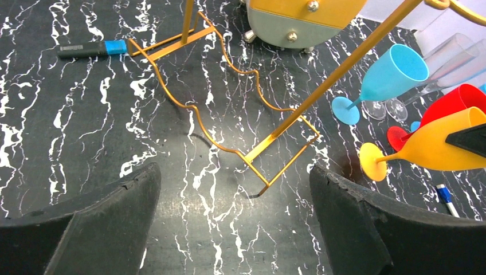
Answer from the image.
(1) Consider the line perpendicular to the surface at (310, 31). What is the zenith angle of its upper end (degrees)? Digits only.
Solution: 89
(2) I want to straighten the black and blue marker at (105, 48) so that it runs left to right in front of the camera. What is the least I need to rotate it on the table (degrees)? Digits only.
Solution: 24
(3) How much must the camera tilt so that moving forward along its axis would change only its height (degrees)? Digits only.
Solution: 32
